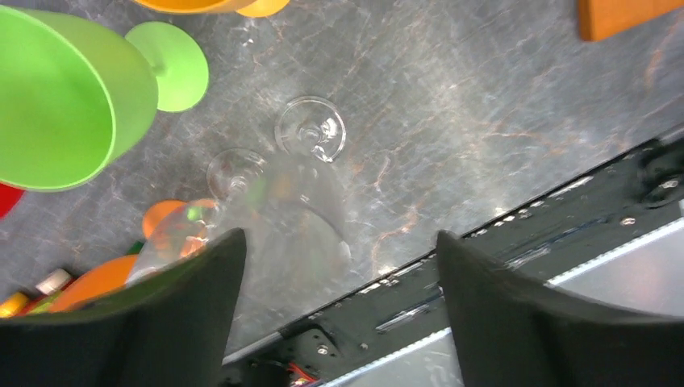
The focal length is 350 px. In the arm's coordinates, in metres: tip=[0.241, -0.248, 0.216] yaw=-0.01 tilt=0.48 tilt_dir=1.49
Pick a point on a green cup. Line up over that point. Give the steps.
Green cup: pixel (56, 70)
Spot straight below the gripper: (336, 131)
Offset right in the image ≈ -0.175 m
Offset up in the image ≈ 0.063 m
Image right, in the arm's axes = (cos(yaw), sin(yaw)) = (cos(-0.01), sin(-0.01)) = (1.000, -0.010)
Image up, in the arm's axes = (-sin(yaw), cos(yaw)) = (0.010, 1.000)
Move = offset right · image right + offset up · image up = -0.175 · (1.000, -0.010) + 0.063 · (0.010, 1.000) = (-0.174, 0.065) m
New position = tip + move = (0.241, -0.248) + (-0.174, 0.065) = (0.067, -0.183) m
Distance to move = √((-0.174)² + 0.065²) = 0.186 m
Already lined up (within 0.02 m)? 0.186 ≥ 0.02, so no
